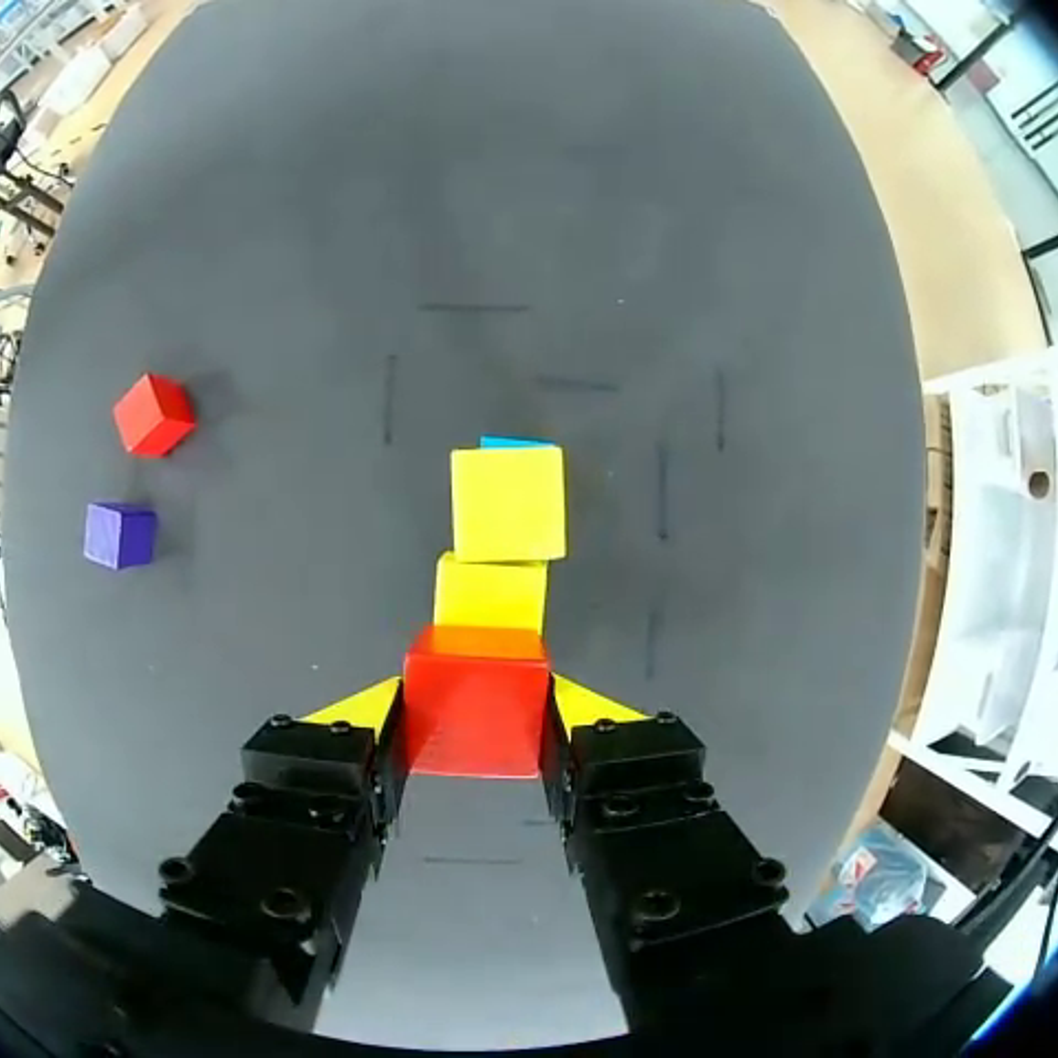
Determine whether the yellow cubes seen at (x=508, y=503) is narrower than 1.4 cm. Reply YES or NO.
NO
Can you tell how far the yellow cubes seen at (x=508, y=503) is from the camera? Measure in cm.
12.3 cm
